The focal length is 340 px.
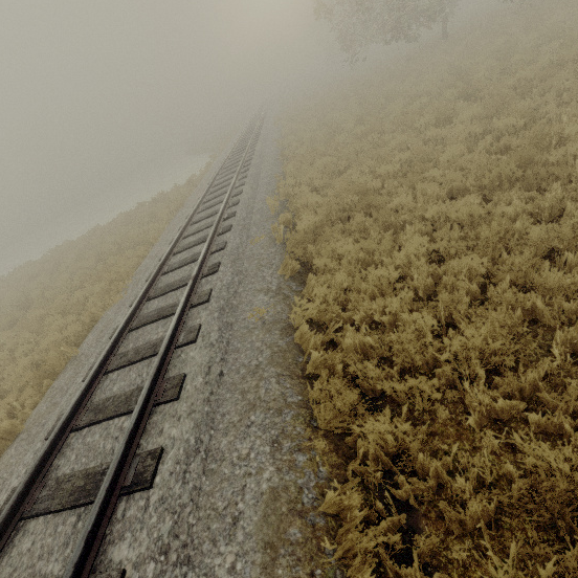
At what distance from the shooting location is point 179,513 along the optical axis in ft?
10.6

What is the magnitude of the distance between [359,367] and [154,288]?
20.8 feet

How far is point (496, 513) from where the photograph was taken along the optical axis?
2.84 metres

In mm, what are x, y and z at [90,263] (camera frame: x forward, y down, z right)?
(15287, -1177, -9309)

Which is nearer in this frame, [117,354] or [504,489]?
[504,489]

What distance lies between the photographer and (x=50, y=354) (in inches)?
324

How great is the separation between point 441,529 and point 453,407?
4.08 feet

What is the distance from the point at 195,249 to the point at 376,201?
520 centimetres

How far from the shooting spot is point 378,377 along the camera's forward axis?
4144 millimetres

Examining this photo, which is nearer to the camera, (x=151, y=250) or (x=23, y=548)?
(x=23, y=548)

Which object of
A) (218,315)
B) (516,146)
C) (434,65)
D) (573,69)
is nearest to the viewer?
(218,315)

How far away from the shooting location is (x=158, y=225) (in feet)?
51.5

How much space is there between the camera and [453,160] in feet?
26.8

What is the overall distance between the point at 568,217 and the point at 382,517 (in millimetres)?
4744

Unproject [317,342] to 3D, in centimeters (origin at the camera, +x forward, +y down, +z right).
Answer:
(479, 78, 40)

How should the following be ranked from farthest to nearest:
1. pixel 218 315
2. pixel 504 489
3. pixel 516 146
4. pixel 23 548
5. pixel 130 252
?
pixel 130 252
pixel 516 146
pixel 218 315
pixel 23 548
pixel 504 489

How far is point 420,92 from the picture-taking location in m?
15.9

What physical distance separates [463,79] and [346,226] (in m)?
9.77

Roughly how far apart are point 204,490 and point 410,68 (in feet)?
78.9

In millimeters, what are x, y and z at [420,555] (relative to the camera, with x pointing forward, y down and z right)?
(2678, 2175, 1065)
